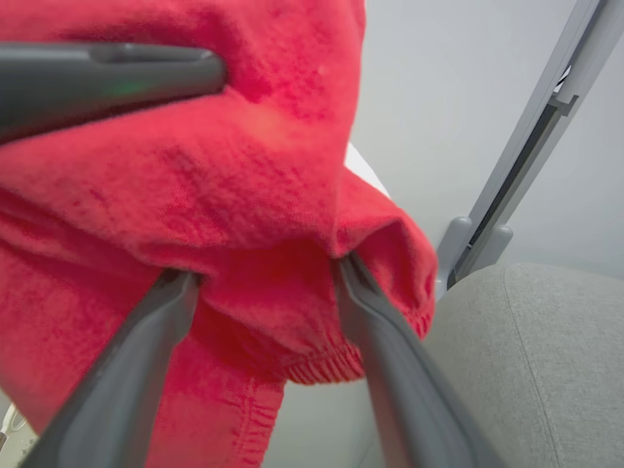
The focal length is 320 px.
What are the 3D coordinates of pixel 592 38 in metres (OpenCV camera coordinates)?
(0.422, -0.294, 0.496)

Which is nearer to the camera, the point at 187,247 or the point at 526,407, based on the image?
the point at 187,247

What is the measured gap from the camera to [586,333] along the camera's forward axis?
1.065 feet

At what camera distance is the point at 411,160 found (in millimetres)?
648

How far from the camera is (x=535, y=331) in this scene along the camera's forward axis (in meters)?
0.336

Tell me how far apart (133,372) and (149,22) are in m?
0.074

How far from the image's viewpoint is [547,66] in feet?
1.723

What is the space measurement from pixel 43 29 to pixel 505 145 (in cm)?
69.1

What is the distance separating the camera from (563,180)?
2.044 feet

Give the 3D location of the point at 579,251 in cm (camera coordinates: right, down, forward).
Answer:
(54.8, 3.5, 70.1)

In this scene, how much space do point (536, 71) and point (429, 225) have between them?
12.74 inches

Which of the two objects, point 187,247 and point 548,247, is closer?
point 187,247

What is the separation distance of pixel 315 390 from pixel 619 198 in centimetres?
65.9

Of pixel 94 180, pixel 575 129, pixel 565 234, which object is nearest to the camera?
pixel 94 180

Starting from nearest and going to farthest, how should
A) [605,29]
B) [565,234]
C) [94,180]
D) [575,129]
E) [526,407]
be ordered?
[94,180]
[526,407]
[605,29]
[575,129]
[565,234]

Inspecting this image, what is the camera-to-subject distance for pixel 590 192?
626mm

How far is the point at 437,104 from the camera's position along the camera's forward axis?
0.581 meters

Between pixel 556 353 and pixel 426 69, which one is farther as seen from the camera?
pixel 426 69

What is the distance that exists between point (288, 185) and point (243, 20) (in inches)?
1.56

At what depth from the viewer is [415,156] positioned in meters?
0.644

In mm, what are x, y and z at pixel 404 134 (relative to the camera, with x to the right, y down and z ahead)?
(173, -189, 620)

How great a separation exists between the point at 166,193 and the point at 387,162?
0.633 meters

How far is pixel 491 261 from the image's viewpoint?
74.5 cm
